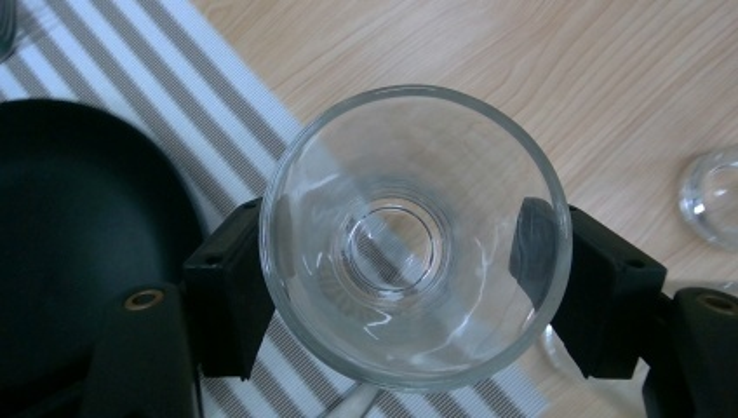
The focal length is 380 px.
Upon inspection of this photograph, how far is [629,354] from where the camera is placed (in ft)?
0.248

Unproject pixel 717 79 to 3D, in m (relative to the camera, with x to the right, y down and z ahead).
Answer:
(0.203, -0.076, 0.219)

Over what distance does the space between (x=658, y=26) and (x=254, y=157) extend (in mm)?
254

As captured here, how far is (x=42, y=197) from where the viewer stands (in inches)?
8.66

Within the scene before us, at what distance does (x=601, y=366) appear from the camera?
0.077m

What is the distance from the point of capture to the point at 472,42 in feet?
0.751

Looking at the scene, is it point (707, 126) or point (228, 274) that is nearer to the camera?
point (228, 274)

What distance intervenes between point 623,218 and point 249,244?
0.701 ft

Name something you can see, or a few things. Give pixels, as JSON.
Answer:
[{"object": "glass", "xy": [415, 235]}]

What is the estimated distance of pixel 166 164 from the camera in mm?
202

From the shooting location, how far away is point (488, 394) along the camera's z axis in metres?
0.203

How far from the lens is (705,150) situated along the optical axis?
0.702 feet

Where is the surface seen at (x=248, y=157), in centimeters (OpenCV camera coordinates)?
(-7.3, -3.1, 22.7)

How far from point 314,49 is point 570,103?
15.7 cm

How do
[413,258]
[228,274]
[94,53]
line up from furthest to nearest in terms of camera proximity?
[94,53] → [413,258] → [228,274]

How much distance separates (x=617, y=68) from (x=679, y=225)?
0.319 feet

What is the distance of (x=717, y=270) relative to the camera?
206 mm

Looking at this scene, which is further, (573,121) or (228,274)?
(573,121)
